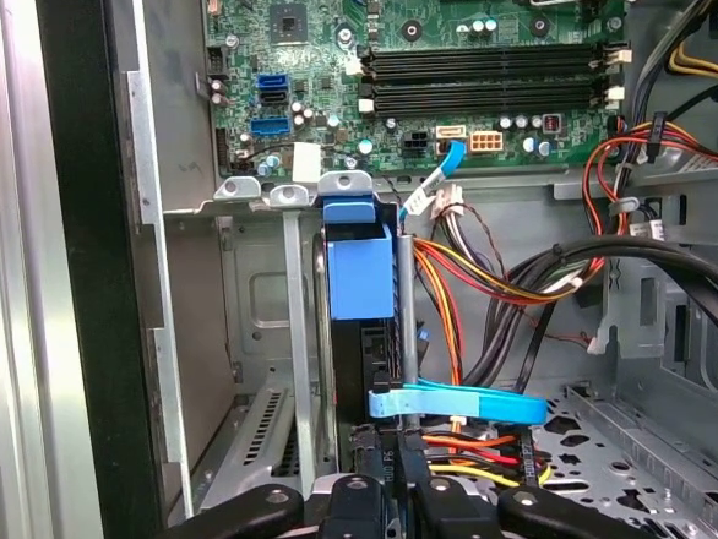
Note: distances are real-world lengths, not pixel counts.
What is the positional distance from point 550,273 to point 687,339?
0.419 ft

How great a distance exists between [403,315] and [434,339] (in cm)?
16.2

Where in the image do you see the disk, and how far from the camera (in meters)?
(359, 283), 0.165 meters

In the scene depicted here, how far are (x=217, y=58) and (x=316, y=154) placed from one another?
101mm

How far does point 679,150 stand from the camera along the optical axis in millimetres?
267

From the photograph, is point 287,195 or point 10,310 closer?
point 287,195

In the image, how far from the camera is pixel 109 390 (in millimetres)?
149

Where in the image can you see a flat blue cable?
(457, 402)

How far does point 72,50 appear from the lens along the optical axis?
137mm

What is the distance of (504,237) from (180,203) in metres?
0.20

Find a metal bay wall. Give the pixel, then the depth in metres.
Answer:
(294, 344), 0.172 metres

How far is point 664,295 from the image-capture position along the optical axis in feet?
0.89

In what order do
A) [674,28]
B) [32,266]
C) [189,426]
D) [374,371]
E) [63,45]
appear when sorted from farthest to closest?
1. [32,266]
2. [674,28]
3. [189,426]
4. [374,371]
5. [63,45]

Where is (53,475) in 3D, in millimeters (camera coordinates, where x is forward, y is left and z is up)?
(342, 221, -149)

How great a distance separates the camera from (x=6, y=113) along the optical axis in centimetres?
31.4

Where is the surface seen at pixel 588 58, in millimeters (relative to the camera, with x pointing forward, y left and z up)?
(293, -138, 127)

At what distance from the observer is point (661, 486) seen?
0.722 feet

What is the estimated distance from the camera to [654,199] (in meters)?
0.28

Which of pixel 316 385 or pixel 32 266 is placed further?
pixel 32 266

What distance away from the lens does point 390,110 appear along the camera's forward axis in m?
0.29
